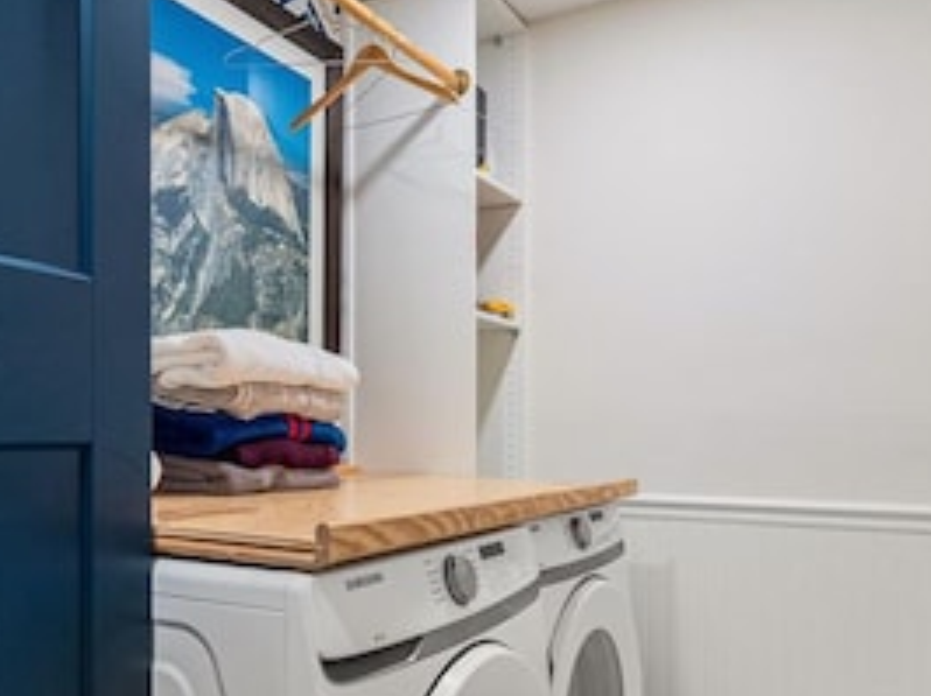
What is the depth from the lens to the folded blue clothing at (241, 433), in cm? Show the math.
Edges: (152, 430), (346, 442)
Physical size across the view ≈ 33.9 cm
Size in the image = sqrt((346 - 152)^2 + (442 - 430)^2) = 194 px
Focal length ≈ 880 px
Depth = focal length * physical size / size in the image = 880 * 33.9 / 194 = 153.8 cm
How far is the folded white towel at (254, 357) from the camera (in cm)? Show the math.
Edges: (151, 362), (354, 366)
Physical size across the view ≈ 34.5 cm
Size in the image = sqrt((354 - 151)^2 + (366 - 362)^2) = 203 px
Depth = focal length * physical size / size in the image = 880 * 34.5 / 203 = 149.6 cm
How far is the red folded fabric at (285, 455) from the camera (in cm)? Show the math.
Edges: (227, 455), (341, 457)
Physical size across the view ≈ 21.4 cm
Size in the image = sqrt((341 - 227)^2 + (457 - 455)^2) = 114 px
Depth = focal length * physical size / size in the image = 880 * 21.4 / 114 = 165.2 cm
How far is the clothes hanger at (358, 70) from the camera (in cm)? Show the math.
Edges: (293, 117), (463, 86)
Physical size across the view ≈ 38.4 cm
Size in the image = sqrt((463 - 293)^2 + (117 - 86)^2) = 173 px
Depth = focal length * physical size / size in the image = 880 * 38.4 / 173 = 195.3 cm
